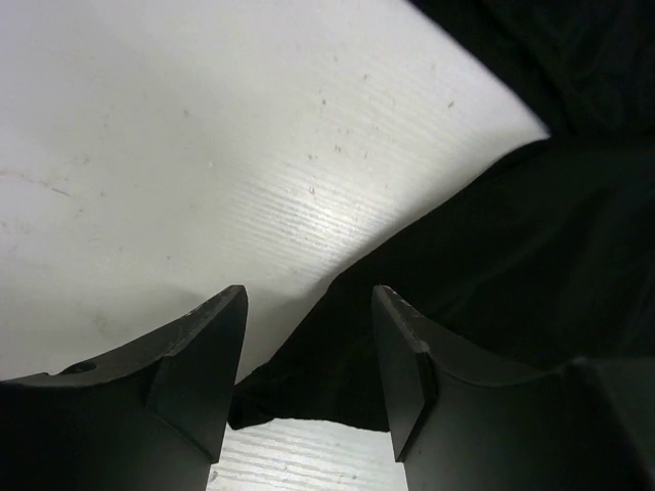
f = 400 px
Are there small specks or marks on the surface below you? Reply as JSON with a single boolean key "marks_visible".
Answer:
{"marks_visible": true}
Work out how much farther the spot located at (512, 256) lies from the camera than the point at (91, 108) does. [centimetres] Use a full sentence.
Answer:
The additional distance from the camera to the spot located at (512, 256), beyond the point at (91, 108), is 6.3 centimeters.
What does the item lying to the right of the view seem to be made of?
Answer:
Soft cloth
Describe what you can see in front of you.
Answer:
I'm looking at a pale, whitish surface with faint parallel lines, scattered specks and a soft shine near the middle. Black cloth covers much of the right side, with a corner reaching toward the bottom between my two dark gripper fingers.
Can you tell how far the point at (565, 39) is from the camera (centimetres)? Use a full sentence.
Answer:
The picture puts the point at (565, 39) at a depth of 25.3 centimeters.
